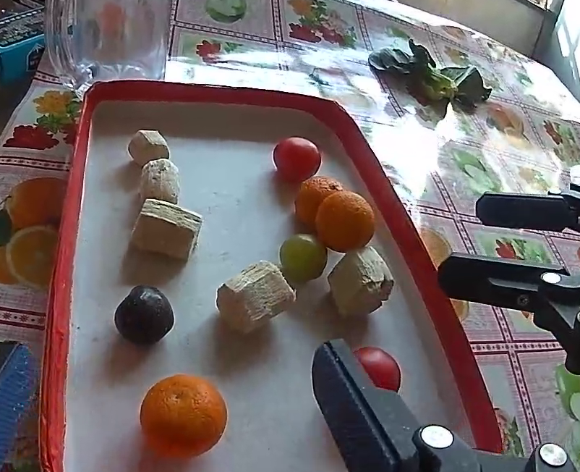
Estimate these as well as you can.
Tell me how much more distant the point at column 507, row 4 is than the point at column 178, row 331. (in inches)
55.4 in
Tell me how much more distant the point at column 430, row 50 is than the point at column 385, row 424. (in inches)
19.8 in
Tell me how much more distant the point at column 380, row 56 is than the point at column 84, row 288. (in inches)
12.1 in
Need depth of the point at column 56, row 220 from the camera. (in inches)
9.4 in
For the log: distance between the point at column 178, row 331 and the point at column 56, row 220? (in inches)
4.1 in
